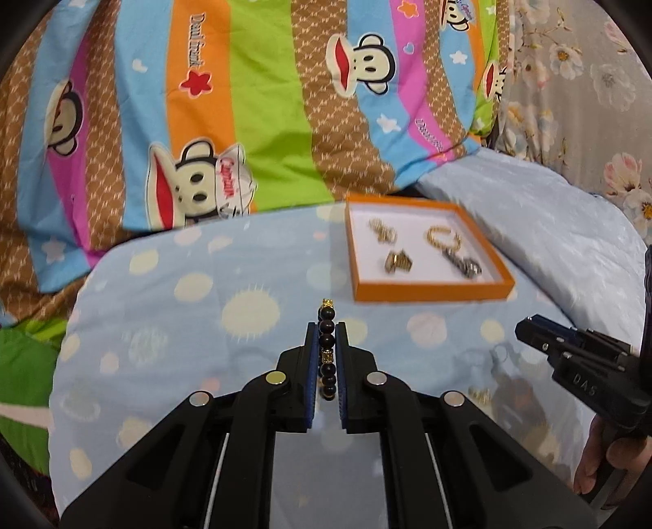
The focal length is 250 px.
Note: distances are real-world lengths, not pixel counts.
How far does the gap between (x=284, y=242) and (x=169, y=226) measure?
23.6cm

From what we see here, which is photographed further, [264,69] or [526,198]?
[526,198]

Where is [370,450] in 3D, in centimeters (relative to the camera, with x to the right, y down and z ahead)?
(3.4, 14.0, 14.8)

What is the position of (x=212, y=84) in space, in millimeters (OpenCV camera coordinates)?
(-224, -359, 365)

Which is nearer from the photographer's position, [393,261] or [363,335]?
[363,335]

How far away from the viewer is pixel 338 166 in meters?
0.47

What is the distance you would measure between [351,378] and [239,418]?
1.48 inches

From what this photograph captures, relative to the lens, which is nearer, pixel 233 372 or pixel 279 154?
pixel 233 372

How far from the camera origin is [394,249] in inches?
13.42

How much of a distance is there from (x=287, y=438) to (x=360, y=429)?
0.13 meters

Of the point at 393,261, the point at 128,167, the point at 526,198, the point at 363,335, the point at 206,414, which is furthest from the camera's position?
the point at 526,198

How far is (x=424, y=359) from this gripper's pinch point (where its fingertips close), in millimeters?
133

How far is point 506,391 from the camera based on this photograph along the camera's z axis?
174mm

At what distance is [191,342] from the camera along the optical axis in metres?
0.21

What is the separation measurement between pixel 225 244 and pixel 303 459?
0.939 ft

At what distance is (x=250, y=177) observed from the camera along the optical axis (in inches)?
17.67

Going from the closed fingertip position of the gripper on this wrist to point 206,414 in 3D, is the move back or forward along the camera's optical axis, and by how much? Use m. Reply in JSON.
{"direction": "back", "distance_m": 0.077}

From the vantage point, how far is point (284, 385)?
0.07 metres

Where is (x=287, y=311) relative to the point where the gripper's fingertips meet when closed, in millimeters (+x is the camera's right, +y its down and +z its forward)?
(-39, 13, 121)

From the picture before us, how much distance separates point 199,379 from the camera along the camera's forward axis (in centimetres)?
18.6

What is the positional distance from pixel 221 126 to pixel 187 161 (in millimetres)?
94

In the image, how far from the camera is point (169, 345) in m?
0.21

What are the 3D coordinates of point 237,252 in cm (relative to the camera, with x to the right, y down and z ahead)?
(-11.8, -1.6, 32.1)

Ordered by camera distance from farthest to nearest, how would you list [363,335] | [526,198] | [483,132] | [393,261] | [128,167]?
[483,132]
[526,198]
[128,167]
[393,261]
[363,335]

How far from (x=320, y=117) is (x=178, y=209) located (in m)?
0.33

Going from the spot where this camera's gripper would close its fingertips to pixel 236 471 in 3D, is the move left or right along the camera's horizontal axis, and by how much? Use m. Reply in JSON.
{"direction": "left", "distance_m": 0.019}

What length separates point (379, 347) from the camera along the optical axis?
8.71 inches
